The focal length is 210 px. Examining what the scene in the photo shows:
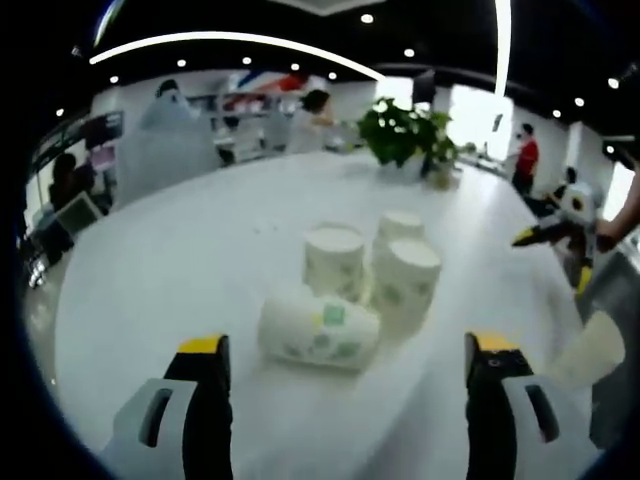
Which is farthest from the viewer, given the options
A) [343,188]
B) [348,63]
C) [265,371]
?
[348,63]

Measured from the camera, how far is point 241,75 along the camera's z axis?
327.9cm

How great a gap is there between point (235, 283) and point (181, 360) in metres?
0.195

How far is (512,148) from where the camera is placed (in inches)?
133.07

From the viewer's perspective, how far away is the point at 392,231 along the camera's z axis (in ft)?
0.752

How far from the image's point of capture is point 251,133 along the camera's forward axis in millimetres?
2010

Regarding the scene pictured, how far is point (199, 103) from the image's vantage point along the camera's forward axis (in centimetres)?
288.3

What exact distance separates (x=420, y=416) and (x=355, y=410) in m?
0.057

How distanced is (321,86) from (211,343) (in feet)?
22.441

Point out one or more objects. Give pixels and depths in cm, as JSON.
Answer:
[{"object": "green potted plant", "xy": [405, 133], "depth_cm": 57.6}, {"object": "round white table", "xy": [180, 270], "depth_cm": 25.0}]

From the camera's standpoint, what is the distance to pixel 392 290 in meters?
0.183

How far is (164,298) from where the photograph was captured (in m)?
0.202

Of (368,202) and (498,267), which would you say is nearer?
(498,267)

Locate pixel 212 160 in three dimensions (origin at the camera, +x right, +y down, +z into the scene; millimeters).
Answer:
(-562, -369, 739)

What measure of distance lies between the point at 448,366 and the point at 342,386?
10.7 centimetres

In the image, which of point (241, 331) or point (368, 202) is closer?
point (241, 331)

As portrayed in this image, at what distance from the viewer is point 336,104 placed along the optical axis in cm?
528.2

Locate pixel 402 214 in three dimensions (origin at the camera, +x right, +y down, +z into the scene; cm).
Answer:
(7.2, -3.8, 25.0)
